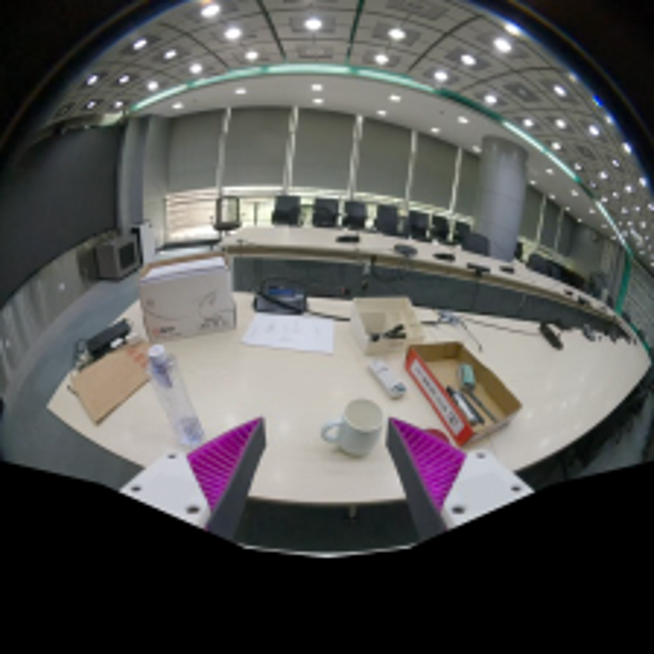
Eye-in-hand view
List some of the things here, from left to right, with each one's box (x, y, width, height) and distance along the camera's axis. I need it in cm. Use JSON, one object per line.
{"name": "white cardboard box", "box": [140, 254, 96, 88], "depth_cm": 68.5}
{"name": "clear plastic bottle", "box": [149, 345, 55, 102], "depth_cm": 34.6}
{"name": "white paper sheet", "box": [242, 312, 91, 41], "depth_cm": 85.2}
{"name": "black electronic device", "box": [254, 283, 53, 32], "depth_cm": 98.9}
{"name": "black office chair", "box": [272, 196, 29, 29], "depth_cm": 450.2}
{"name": "black office chair", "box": [312, 199, 27, 29], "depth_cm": 445.3}
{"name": "white ceramic mug", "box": [321, 400, 61, 55], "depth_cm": 49.8}
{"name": "black office chair", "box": [342, 201, 26, 30], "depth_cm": 475.7}
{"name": "white remote control", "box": [368, 359, 38, 41], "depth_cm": 67.9}
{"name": "black office chair", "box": [374, 204, 32, 32], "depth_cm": 466.3}
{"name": "black electronic device", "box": [394, 242, 24, 15], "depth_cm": 207.6}
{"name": "black office chair", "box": [409, 210, 23, 32], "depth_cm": 507.3}
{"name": "black office chair", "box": [432, 216, 18, 26], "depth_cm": 519.5}
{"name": "black office chair", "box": [453, 222, 17, 23], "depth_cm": 535.7}
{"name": "black office chair", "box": [461, 231, 29, 26], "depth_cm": 315.2}

